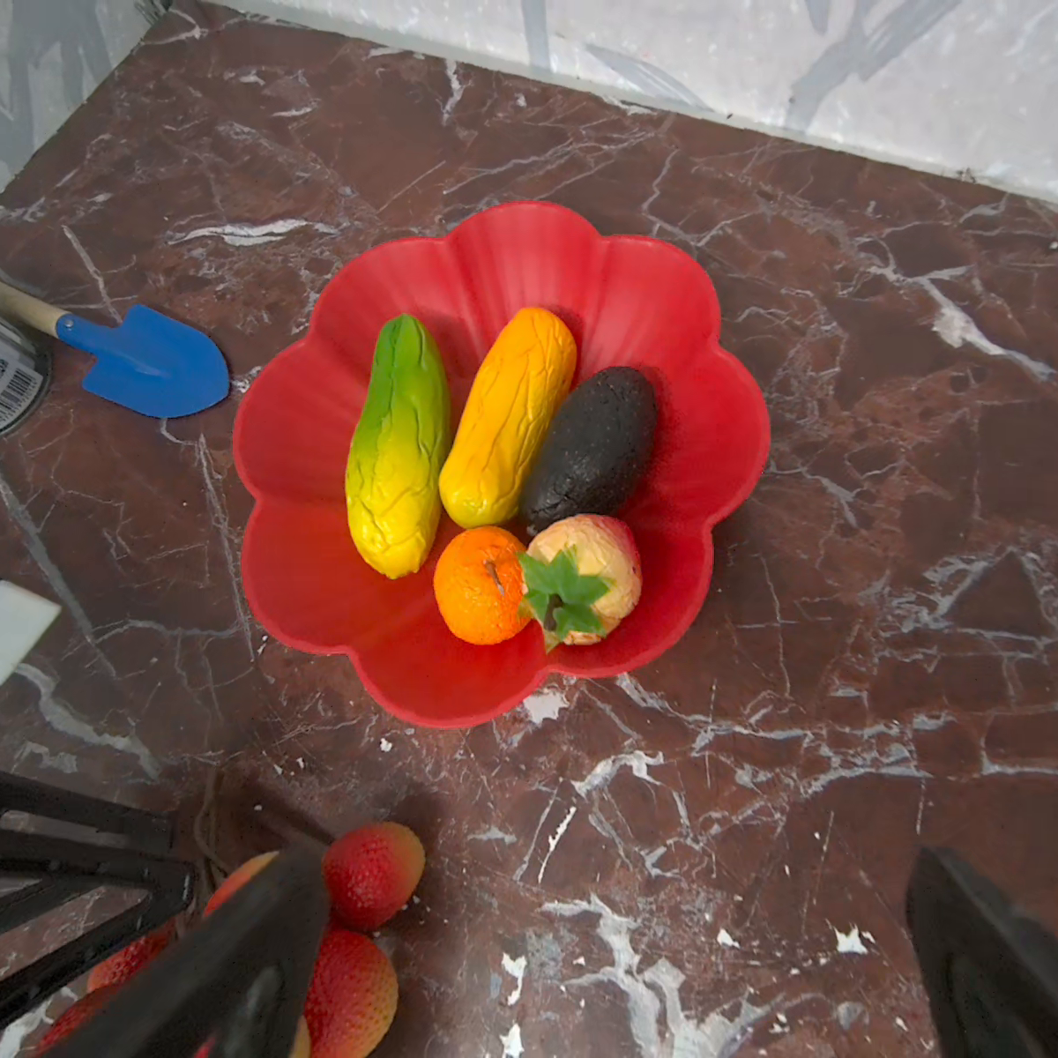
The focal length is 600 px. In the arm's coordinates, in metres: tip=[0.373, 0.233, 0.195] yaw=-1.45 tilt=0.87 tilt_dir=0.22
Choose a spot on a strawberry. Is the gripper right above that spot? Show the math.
Strawberry: pixel (376, 861)
Spot straight below the gripper: (650, 826)
Offset right in the picture ≈ -0.110 m
Offset up in the picture ≈ -0.011 m
Picture right, in the arm's axes = (cos(yaw), sin(yaw)) = (cos(-1.45), sin(-1.45)) = (0.121, -0.993)
Picture up, in the arm's axes = (-sin(yaw), cos(yaw)) = (0.993, 0.121)
Move = offset right × picture right + offset up × picture up = -0.110 × (0.121, -0.993) + (-0.011) × (0.993, 0.121) = (-0.024, 0.108) m
New position = tip + move = (0.373, 0.233) + (-0.024, 0.108) = (0.349, 0.341) m
Length of the move = √((-0.024)² + 0.108²) = 0.111 m
Lined up (within 0.02 m)? 0.111 ≥ 0.02, so no
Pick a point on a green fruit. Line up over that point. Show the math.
Green fruit: pixel (398, 446)
Spot straight below the gripper: (650, 826)
Offset right in the picture ≈ -0.113 m
Offset up in the picture ≈ 0.157 m
Picture right, in the arm's axes = (cos(yaw), sin(yaw)) = (cos(-1.45), sin(-1.45)) = (0.121, -0.993)
Picture up, in the arm's axes = (-sin(yaw), cos(yaw)) = (0.993, 0.121)
Move = offset right × picture right + offset up × picture up = -0.113 × (0.121, -0.993) + 0.157 × (0.993, 0.121) = (0.142, 0.131) m
New position = tip + move = (0.373, 0.233) + (0.142, 0.131) = (0.515, 0.364) m
Length of the move = √(0.142² + 0.131²) = 0.193 m
Lined up to begin with (within 0.02 m)? 0.193 ≥ 0.02, so no
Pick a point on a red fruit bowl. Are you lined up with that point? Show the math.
Red fruit bowl: pixel (634, 299)
Spot straight below the gripper: (650, 826)
Offset right in the picture ≈ 0.001 m
Offset up in the picture ≈ 0.240 m
Picture right, in the arm's axes = (cos(yaw), sin(yaw)) = (cos(-1.45), sin(-1.45)) = (0.121, -0.993)
Picture up, in the arm's axes = (-sin(yaw), cos(yaw)) = (0.993, 0.121)
Move = offset right × picture right + offset up × picture up = 0.001 × (0.121, -0.993) + 0.240 × (0.993, 0.121) = (0.238, 0.028) m
New position = tip + move = (0.373, 0.233) + (0.238, 0.028) = (0.611, 0.261) m
Length of the move = √(0.238² + 0.028²) = 0.240 m
Lined up (within 0.02 m)? 0.240 ≥ 0.02, so no
